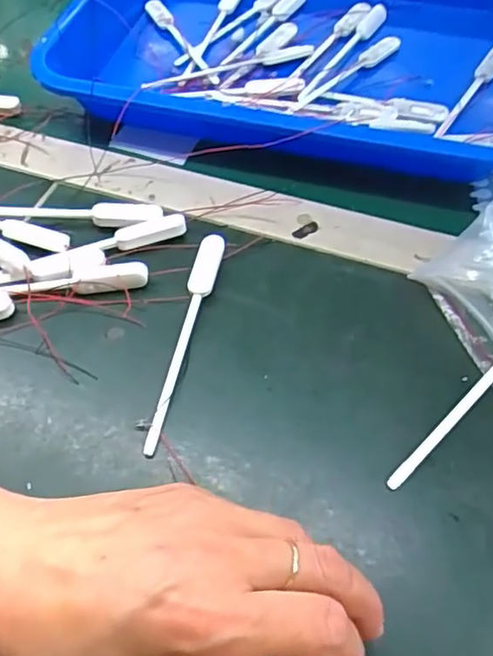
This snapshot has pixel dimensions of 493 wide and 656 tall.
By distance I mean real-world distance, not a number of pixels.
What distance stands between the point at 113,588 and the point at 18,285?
0.726 feet

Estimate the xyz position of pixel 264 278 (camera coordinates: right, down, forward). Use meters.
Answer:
(0.011, -0.030, 0.367)

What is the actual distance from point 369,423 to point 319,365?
4.3cm

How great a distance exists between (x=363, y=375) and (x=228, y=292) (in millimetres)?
94

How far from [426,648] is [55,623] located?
15.9 cm

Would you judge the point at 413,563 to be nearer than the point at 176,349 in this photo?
Yes

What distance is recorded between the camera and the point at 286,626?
18.8 cm

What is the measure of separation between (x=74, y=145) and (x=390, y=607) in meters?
0.372

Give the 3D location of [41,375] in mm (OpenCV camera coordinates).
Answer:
(-116, 27, 334)

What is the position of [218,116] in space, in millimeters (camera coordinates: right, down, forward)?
(-19, -140, 401)

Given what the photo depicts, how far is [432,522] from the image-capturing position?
28.2cm

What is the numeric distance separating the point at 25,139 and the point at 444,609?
41.2cm

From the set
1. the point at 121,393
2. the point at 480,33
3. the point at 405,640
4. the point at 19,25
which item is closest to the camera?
the point at 405,640

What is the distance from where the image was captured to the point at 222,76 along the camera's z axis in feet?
1.562

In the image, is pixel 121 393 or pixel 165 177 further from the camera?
pixel 165 177

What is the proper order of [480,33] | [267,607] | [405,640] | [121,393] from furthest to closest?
[480,33] > [121,393] > [405,640] > [267,607]

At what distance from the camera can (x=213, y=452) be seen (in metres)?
0.305

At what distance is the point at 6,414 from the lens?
32.2cm

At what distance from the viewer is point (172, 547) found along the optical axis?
0.651ft

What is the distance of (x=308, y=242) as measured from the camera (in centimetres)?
38.8

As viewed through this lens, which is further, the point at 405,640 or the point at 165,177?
the point at 165,177

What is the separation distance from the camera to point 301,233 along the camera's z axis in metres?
0.391

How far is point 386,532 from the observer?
281mm
